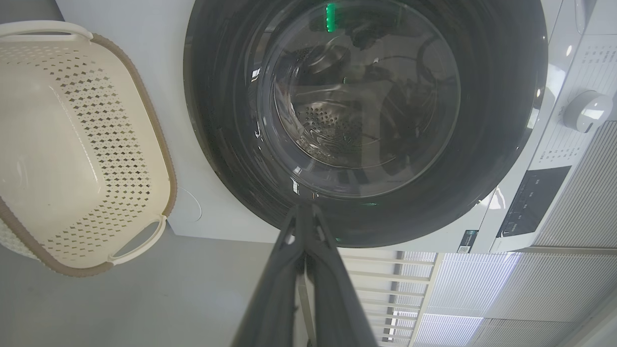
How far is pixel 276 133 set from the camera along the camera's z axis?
40.9 cm

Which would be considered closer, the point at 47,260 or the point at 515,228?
the point at 47,260

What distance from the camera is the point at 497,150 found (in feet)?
0.99

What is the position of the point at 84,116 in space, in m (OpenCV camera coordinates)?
(-0.367, -0.093, 0.387)

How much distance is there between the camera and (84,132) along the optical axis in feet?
1.31

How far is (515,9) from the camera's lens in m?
0.24

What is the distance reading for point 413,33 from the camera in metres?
0.30

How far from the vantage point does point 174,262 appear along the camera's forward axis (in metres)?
0.61

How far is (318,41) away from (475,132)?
245 millimetres

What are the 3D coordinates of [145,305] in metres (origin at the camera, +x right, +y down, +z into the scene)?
(-0.356, 0.288, 0.528)

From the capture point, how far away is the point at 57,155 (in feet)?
1.22

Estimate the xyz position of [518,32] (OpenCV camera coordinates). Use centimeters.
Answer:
(22.9, -15.4, 24.7)

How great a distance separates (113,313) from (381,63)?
64.5 centimetres

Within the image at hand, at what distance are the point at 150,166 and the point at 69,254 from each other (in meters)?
0.17

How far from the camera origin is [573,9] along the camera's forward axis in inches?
9.65

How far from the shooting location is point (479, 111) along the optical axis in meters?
0.30

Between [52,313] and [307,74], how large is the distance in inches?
20.97

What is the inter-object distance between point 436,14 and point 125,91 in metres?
0.45

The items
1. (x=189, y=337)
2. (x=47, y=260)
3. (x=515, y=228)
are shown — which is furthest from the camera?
(x=189, y=337)

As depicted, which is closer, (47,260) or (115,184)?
(47,260)

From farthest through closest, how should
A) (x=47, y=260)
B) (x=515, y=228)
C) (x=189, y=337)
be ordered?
(x=189, y=337) → (x=515, y=228) → (x=47, y=260)

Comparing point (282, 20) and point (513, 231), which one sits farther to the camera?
point (513, 231)

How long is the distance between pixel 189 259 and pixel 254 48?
0.58 m
